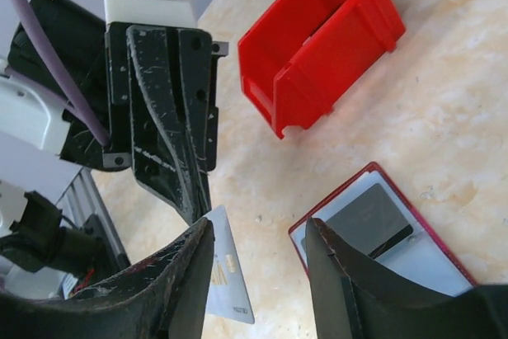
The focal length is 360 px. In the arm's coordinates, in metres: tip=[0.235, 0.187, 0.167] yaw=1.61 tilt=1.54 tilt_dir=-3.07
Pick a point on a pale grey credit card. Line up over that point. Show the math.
Pale grey credit card: at (228, 295)
Going straight down, the gripper lands at: (396, 314)
Error right in the picture ≈ -0.035 m
Error up in the picture ≈ -0.018 m, after correcting for the viewing angle (in raw pixels, the point is above the landing spot)
Picture right, in the arm's axes = (cos(yaw), sin(yaw)) = (cos(1.61), sin(1.61)) = (-0.039, 0.999)
Picture up, in the arm's axes = (-sin(yaw), cos(yaw)) = (-0.999, -0.039)
Move = error right × picture right + error up × picture up = -0.035 × (-0.039, 0.999) + (-0.018) × (-0.999, -0.039) = (0.019, -0.034) m
Goal = tip + move = (0.235, 0.187) + (0.019, -0.034) = (0.254, 0.153) m
Length of the move = √(0.019² + (-0.034)²) = 0.039 m
Lined up before the move (within 0.02 m)? 0.039 ≥ 0.02, so no
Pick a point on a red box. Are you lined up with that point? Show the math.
Red box: at (330, 25)
Going straight down, the gripper lands at: (396, 314)
Error right in the picture ≈ 0.022 m, after correcting for the viewing angle (in raw pixels, the point is left of the landing spot)
Error up in the picture ≈ 0.226 m
Picture right, in the arm's axes = (cos(yaw), sin(yaw)) = (cos(1.61), sin(1.61)) = (-0.039, 0.999)
Picture up, in the arm's axes = (-sin(yaw), cos(yaw)) = (-0.999, -0.039)
Move = error right × picture right + error up × picture up = 0.022 × (-0.039, 0.999) + 0.226 × (-0.999, -0.039) = (-0.227, 0.013) m
Goal = tip + move = (0.235, 0.187) + (-0.227, 0.013) = (0.008, 0.200) m
Length of the move = √((-0.227)² + 0.013²) = 0.227 m
Lined up (within 0.02 m)? 0.227 ≥ 0.02, so no
